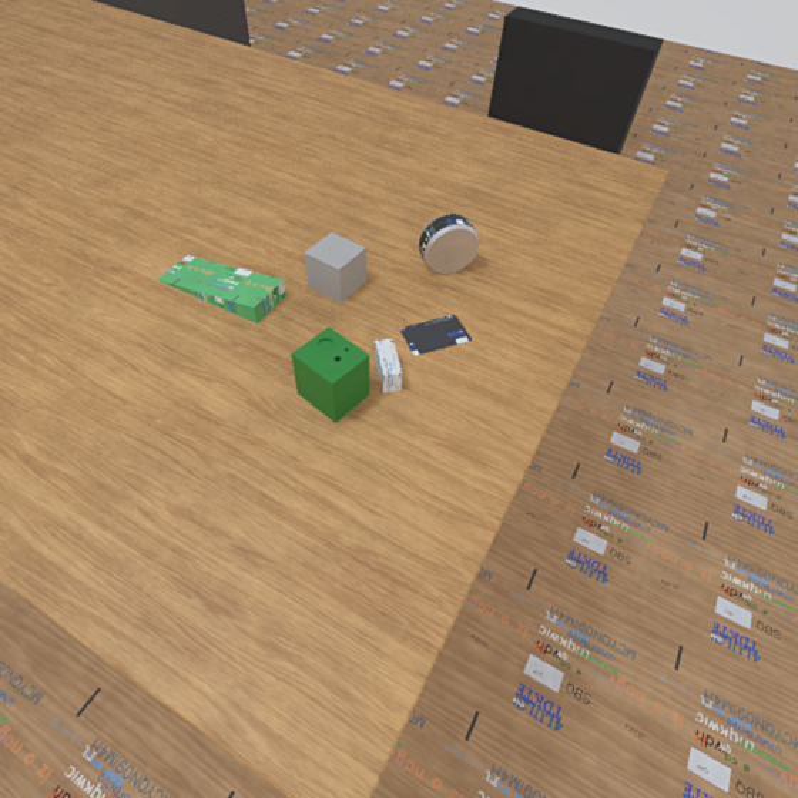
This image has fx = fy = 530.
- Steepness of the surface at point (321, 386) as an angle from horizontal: 89 degrees
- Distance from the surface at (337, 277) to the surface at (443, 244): 16.0 centimeters
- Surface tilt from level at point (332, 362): 3 degrees
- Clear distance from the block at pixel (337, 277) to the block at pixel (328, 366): 12.0 centimeters
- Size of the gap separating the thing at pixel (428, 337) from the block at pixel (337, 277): 9.5 centimeters
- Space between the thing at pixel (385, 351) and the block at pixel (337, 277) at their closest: 11.4 centimeters
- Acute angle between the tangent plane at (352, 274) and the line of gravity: 0 degrees
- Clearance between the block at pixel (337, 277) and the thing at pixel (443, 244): 8.3 centimeters
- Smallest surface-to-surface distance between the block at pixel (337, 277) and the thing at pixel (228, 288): 3.6 centimeters
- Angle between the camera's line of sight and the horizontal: 52 degrees
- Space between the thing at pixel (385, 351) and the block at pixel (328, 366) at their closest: 1.7 centimeters
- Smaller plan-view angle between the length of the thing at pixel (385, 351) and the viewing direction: 16 degrees
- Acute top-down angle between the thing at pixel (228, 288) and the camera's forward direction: 66 degrees
